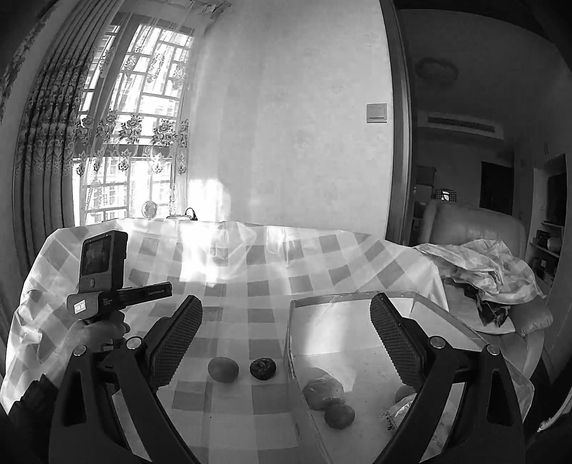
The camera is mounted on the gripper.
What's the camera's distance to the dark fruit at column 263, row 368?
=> 0.285 meters
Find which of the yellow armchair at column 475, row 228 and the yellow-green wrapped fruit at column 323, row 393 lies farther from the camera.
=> the yellow armchair
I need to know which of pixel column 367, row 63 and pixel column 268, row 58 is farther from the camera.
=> pixel column 268, row 58
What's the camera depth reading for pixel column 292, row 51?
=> 0.923 meters
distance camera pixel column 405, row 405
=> 0.176 meters
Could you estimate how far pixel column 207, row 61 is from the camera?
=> 1.047 meters
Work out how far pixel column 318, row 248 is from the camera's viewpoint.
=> 0.654 meters
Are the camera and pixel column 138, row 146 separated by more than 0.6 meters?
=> yes
